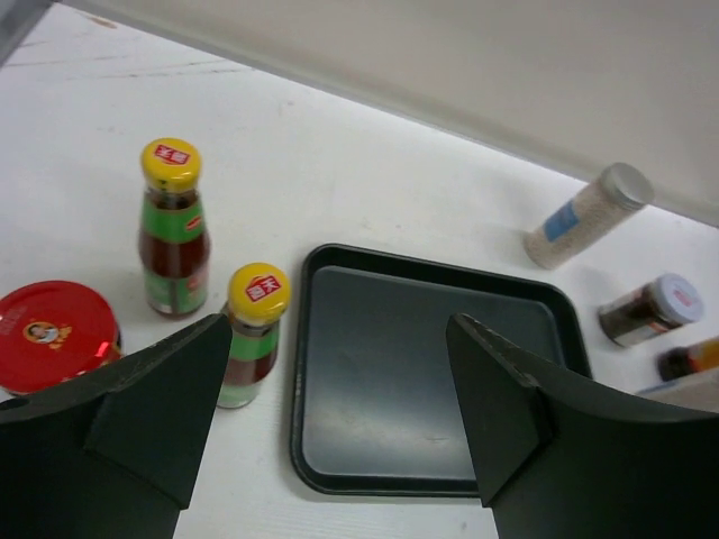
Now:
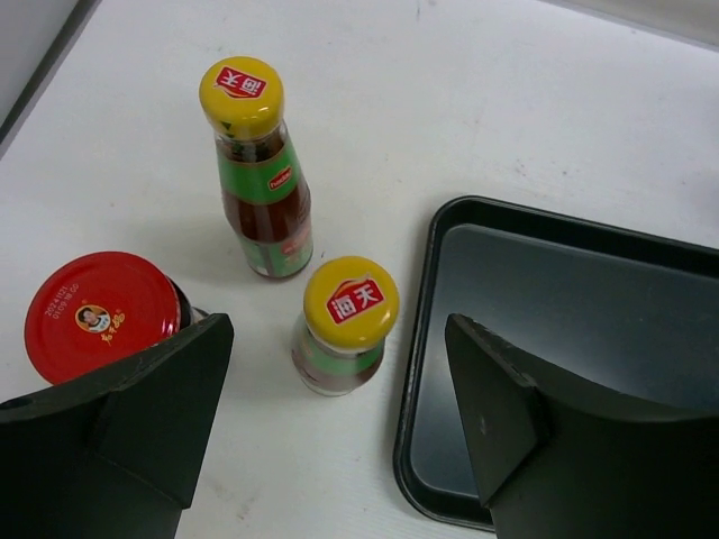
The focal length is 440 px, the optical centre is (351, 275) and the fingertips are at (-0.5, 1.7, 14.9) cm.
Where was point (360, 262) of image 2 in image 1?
[264, 266]
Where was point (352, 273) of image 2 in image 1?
[259, 272]
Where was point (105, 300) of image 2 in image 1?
[52, 317]
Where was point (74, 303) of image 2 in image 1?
[23, 321]
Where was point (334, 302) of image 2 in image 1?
[249, 290]
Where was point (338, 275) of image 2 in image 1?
[250, 274]
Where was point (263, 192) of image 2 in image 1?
[178, 234]
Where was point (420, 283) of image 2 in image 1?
[298, 312]
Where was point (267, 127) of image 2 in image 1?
[189, 185]
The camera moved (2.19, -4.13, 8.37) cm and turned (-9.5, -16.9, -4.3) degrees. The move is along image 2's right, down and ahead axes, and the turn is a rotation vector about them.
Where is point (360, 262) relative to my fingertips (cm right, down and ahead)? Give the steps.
In image 1: (264, 266)
Lens distortion: small
Without the rotation = (264, 266) rotated by (9.5, 16.9, 4.3) degrees = (399, 191)
Shift in y = 191 - 262 = -71 px
Pixels from centre = 191 - 275 = -84 px
Depth = (focal length * move down - pixels from centre * move ahead) / shift = (440 * (-4.13) - (-84) * 8.37) / (-71) = (-1817.2 - (-703.08)) / (-71) = -1114.12 / (-71) = 15.7 cm
Right of the camera = (x - centre x) * depth / focal length = (360 - 351) * 15.7 / 440 = 0.3 cm
Down from the camera = (y - centre y) * depth / focal length = (262 - 275) * 15.7 / 440 = -0.5 cm
From the fingertips = (right, down, depth) - fingertips = (0.3, -0.5, 15.7) - (-0.5, 1.7, 14.9) = (0.8, -2.2, 0.8) cm
Between the fingers? no
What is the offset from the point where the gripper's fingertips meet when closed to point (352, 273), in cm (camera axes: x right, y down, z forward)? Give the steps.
In image 1: (259, 272)
Lens distortion: small
Without the rotation = (259, 272) rotated by (9.5, 16.9, 4.3) degrees = (393, 196)
Shift in y = 196 - 273 = -77 px
Pixels from centre = 196 - 275 = -79 px
Depth = (focal length * move down - pixels from centre * move ahead) / shift = (440 * (-4.13) - (-79) * 8.37) / (-77) = (-1817.2 - (-661.23)) / (-77) = -1155.97 / (-77) = 15.0 cm
Right of the camera = (x - centre x) * depth / focal length = (352 - 351) * 15.0 / 440 = 0.0 cm
Down from the camera = (y - centre y) * depth / focal length = (273 - 275) * 15.0 / 440 = -0.1 cm
From the fingertips = (right, down, depth) - fingertips = (0.0, -0.1, 15.0) - (-0.5, 1.7, 14.9) = (0.5, -1.8, 0.1) cm
Between the fingers? maybe
